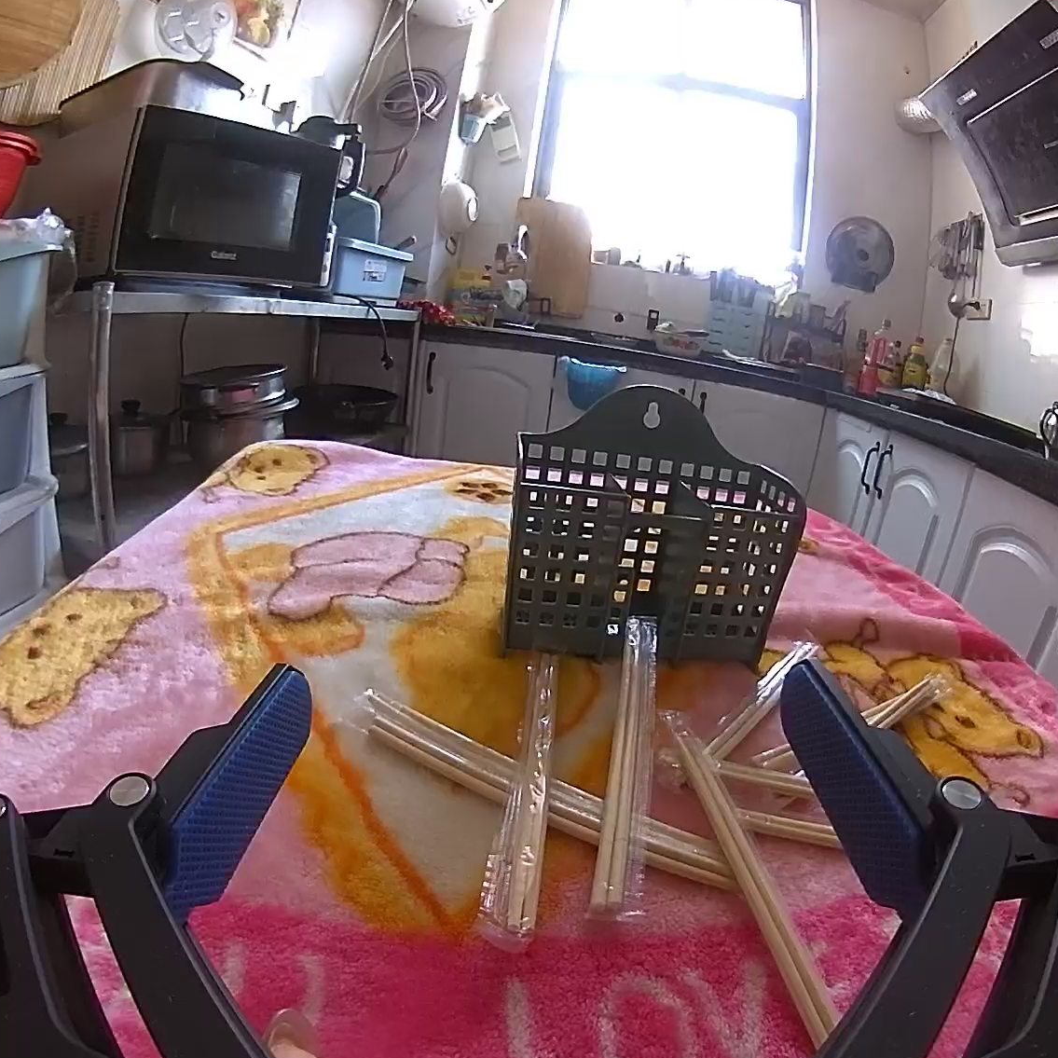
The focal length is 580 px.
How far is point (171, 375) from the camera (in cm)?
112.3
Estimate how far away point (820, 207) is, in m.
1.83
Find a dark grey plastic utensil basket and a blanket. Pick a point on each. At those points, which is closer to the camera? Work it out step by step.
Dark grey plastic utensil basket: at (633, 515), depth: about 31.7 cm
Blanket: at (353, 565), depth: about 42.5 cm
Compare the depths: 31.7 < 42.5
Closer: dark grey plastic utensil basket
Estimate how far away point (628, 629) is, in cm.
34.2
